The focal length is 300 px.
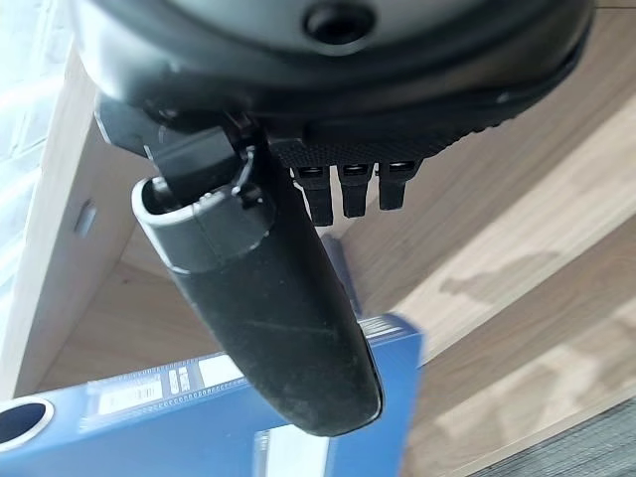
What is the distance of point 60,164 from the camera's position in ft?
0.52

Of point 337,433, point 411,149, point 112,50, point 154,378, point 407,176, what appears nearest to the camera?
point 112,50

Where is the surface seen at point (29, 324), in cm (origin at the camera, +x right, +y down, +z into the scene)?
(-21.0, 5.6, 21.8)

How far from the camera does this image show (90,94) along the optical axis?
0.14m

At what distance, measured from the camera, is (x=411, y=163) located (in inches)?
3.96

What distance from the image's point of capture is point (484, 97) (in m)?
0.05

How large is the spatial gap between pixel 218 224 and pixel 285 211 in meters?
0.01

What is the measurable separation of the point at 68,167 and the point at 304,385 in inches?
6.75

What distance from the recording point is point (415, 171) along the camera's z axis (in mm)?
112

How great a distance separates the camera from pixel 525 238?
326mm

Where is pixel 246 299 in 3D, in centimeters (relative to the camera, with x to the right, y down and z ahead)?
(-1.5, 1.1, 6.3)

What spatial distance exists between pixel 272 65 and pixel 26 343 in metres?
0.30

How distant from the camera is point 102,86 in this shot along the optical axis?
0.163 ft

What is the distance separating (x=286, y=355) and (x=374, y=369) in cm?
3.4

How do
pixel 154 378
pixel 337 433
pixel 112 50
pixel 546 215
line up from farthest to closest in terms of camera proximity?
pixel 546 215, pixel 154 378, pixel 337 433, pixel 112 50

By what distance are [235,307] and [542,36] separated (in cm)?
6.9

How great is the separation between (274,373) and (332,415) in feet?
0.08

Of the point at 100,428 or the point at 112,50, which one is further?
the point at 100,428

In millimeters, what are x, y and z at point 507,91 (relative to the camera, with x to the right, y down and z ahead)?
(32, -26, 50)

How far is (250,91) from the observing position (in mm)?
47

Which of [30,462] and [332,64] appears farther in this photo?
[30,462]

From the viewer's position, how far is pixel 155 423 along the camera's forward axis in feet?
0.45

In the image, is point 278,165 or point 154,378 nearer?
point 278,165
